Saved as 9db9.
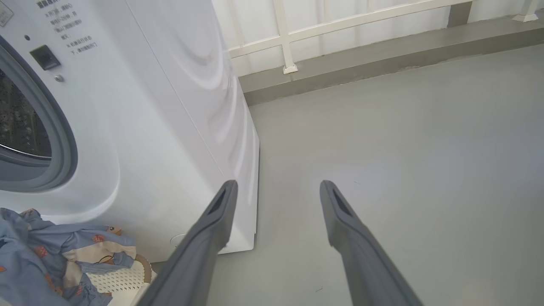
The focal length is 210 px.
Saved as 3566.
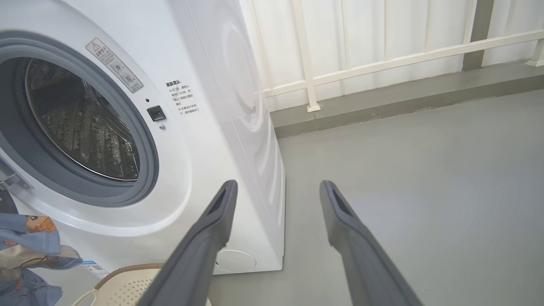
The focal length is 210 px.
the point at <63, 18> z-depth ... 25 centimeters.
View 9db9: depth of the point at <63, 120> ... 26 centimeters.
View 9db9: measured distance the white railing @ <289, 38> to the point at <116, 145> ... 83 centimeters.
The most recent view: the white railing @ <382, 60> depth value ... 98 centimeters.
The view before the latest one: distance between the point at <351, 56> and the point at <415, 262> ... 87 centimeters.
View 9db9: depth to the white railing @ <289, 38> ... 88 centimeters.
